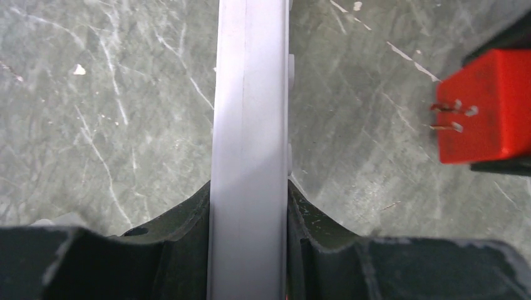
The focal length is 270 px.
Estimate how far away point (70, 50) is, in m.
0.26
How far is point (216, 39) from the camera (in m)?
0.23
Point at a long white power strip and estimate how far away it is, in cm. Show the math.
Pixel: (249, 145)
Opposite edges: (213, 148), (288, 151)
Apparent size = sqrt((288 - 213)^2 + (151 - 148)^2) = 75 px
True size ≈ 2.9 cm
Distance from the camera = focal length * true size / apparent size = 270 * 2.9 / 75 = 10.4 cm
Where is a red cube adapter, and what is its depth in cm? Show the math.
Pixel: (481, 107)
Opposite edges: (481, 57), (481, 160)
Apparent size = 160 - 57 = 103 px
True size ≈ 5.9 cm
Distance from the camera = focal length * true size / apparent size = 270 * 5.9 / 103 = 15.5 cm
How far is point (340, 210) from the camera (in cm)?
24.0
